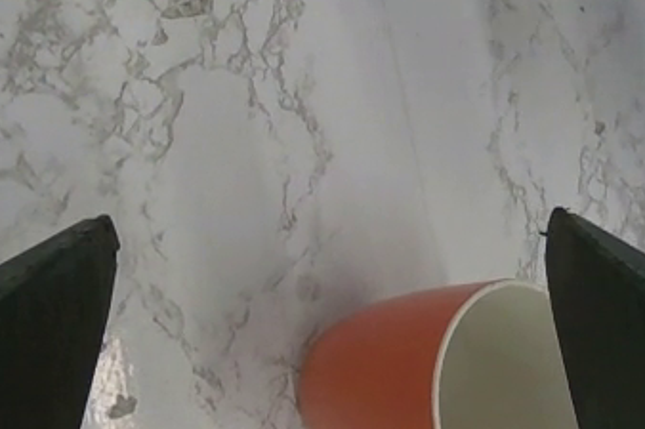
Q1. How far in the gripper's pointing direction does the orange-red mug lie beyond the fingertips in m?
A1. 0.006 m

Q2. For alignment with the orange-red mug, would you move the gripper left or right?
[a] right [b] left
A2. [a]

